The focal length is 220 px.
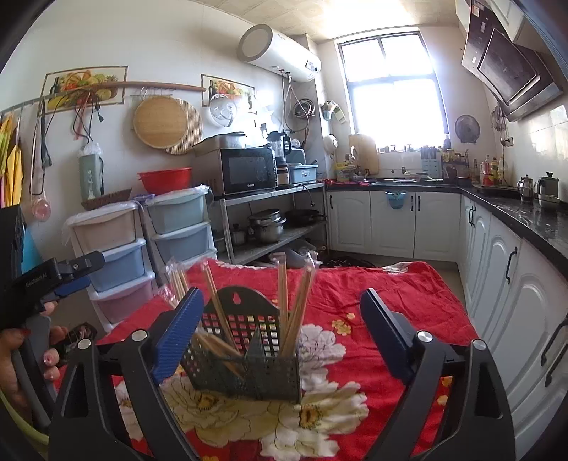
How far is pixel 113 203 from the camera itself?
721 mm

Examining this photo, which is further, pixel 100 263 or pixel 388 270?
pixel 388 270

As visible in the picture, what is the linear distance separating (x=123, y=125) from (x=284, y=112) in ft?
5.297

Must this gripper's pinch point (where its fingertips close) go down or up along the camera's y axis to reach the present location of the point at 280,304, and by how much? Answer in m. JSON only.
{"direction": "down", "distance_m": 0.057}

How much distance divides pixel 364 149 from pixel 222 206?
175.6 cm

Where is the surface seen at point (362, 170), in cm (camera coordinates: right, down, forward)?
(85.6, -67.4, 215.0)

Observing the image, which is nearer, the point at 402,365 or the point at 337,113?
the point at 402,365

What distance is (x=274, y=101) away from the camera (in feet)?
6.214

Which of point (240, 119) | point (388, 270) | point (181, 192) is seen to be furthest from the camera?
point (240, 119)

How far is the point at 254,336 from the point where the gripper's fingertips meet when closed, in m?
0.171

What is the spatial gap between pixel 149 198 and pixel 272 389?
2.889ft

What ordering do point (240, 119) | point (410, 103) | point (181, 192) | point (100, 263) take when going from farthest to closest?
point (410, 103) > point (240, 119) > point (181, 192) > point (100, 263)

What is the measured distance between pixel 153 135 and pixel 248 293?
1.215 m

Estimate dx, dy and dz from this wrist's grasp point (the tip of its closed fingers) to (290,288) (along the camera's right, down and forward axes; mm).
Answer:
(20, 107, 425)

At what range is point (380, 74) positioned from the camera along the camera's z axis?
6.072 feet

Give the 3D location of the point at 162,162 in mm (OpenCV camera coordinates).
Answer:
(-724, -429, 1132)

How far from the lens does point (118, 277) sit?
0.729 m

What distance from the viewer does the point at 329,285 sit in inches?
21.40

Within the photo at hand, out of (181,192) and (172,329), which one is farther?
(181,192)

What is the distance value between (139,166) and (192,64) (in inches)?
35.14

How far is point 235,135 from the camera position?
113.6cm

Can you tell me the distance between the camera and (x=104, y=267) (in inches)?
26.50

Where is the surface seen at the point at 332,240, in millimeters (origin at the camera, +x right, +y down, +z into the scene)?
(499, 70, 2105)

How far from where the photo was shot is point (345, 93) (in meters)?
2.101

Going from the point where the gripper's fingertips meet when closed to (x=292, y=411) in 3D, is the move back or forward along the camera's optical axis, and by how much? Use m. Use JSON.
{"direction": "forward", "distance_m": 0.088}

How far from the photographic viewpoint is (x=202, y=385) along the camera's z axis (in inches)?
10.23

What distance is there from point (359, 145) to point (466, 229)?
56.79 inches
